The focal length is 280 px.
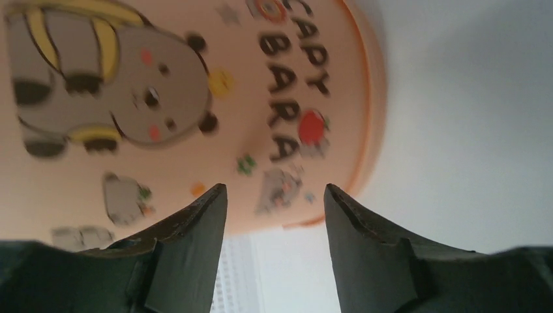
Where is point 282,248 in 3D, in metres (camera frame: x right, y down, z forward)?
(0.005, 0.117, 0.359)

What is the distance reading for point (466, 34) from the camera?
15.1 cm

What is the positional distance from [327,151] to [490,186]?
0.091 meters

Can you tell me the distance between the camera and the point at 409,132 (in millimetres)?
186

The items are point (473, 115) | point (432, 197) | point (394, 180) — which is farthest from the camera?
point (394, 180)

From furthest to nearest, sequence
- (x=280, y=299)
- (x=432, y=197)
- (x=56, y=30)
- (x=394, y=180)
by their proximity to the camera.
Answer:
1. (x=280, y=299)
2. (x=394, y=180)
3. (x=432, y=197)
4. (x=56, y=30)

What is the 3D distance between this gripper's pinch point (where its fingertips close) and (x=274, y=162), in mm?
28

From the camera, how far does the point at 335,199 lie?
0.122 meters

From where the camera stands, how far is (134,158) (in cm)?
14.1

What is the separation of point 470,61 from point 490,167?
0.058 meters

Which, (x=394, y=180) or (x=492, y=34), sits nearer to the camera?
(x=492, y=34)

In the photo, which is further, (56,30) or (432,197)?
(432,197)

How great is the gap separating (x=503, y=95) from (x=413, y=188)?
75 millimetres

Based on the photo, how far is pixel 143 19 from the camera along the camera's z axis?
138 mm

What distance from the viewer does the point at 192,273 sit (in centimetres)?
8.7

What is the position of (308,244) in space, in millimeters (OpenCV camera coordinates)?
(32, 96, 305)

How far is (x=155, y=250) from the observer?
0.210ft

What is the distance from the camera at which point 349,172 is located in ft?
0.648

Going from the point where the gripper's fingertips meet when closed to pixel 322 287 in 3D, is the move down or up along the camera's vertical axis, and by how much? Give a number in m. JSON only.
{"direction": "down", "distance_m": 0.119}

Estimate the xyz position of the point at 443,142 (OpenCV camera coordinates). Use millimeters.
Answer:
(98, -9, 167)

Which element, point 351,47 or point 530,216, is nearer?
point 530,216

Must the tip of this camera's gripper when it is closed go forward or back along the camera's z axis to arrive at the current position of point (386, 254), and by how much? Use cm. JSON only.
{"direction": "back", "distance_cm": 8.2}

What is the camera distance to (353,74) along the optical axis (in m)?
0.184

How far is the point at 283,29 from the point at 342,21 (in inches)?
1.60

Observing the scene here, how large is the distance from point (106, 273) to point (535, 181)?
17.2 centimetres

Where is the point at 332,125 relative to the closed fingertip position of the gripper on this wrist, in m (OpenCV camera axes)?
(0.037, -0.037, 0.035)

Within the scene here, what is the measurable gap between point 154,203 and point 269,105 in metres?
0.084
